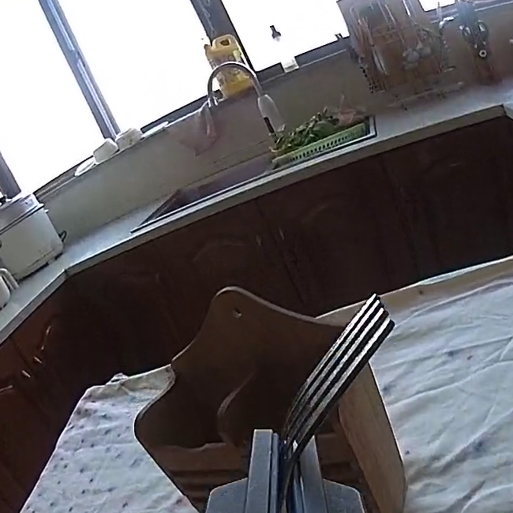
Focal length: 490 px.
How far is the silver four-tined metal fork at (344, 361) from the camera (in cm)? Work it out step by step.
Actual size ~ 4.2 cm
Opposite edges: (282, 450), (384, 305)
Size in the image = sqrt((384 - 282)**2 + (450 - 305)**2) = 177 px
Depth = focal length * actual size / size in the image = 490 * 4.2 / 177 = 11.6 cm
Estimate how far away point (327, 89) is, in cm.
158.1
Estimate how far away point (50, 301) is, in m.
1.440
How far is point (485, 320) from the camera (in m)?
0.465
